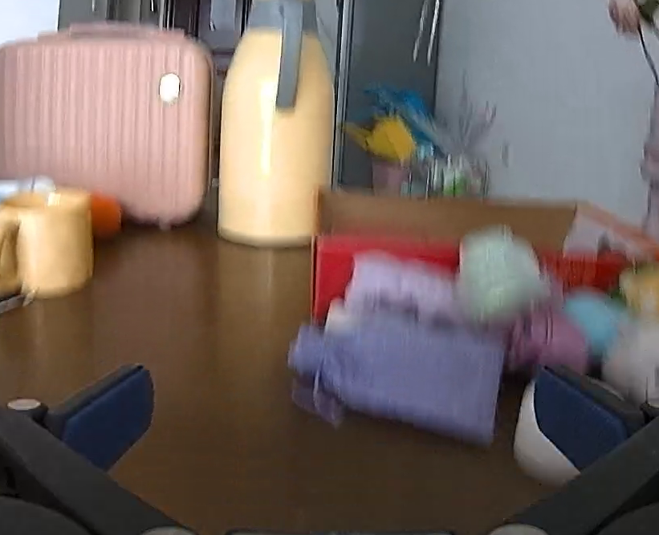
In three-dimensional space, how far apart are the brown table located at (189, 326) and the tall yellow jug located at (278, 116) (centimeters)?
About 29.5 cm.
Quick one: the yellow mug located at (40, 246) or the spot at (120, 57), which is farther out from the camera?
The spot at (120, 57).
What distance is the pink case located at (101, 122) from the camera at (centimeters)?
About 68.6 cm.
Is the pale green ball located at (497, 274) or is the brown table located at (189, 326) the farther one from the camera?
The brown table.
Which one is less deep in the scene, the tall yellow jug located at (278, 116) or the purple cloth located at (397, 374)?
The purple cloth.
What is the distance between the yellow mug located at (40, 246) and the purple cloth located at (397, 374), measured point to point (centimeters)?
About 33.3 cm.
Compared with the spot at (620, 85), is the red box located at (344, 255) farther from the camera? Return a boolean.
False
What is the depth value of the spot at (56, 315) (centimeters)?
About 46.1 cm.
